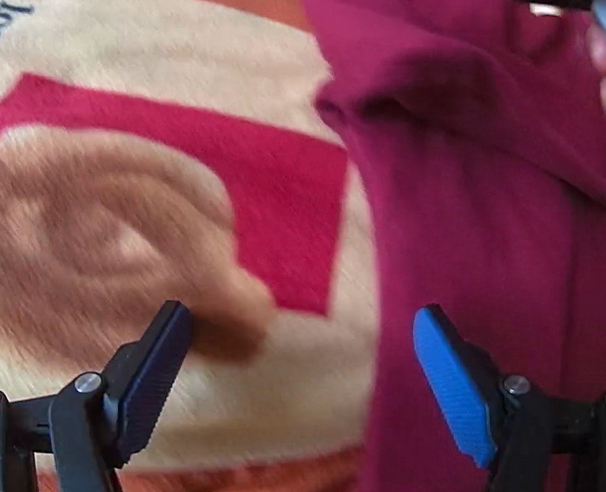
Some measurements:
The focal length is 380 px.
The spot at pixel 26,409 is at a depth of 0.07 m.
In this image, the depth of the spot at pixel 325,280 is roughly 0.15 m.
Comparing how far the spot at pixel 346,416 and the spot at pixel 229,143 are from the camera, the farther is the spot at pixel 229,143.
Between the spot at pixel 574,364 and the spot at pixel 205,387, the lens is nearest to the spot at pixel 205,387.
